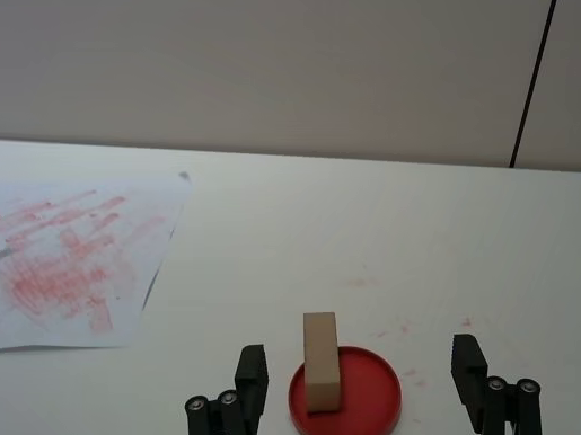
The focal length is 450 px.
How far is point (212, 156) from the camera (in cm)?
46.4
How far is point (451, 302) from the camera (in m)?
0.329
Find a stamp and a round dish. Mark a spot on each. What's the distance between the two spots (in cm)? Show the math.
Stamp: pixel (320, 361), depth ≈ 26.0 cm
Round dish: pixel (377, 406), depth ≈ 26.9 cm
Difference across the image ≈ 4.5 cm
Depth difference = 26.9 - 26.0 = 0.9 cm
Total distance = √(difference across the image² + depth difference²) = √(4.5² + 0.9²) = 4.6 cm
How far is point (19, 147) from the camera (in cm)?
46.8
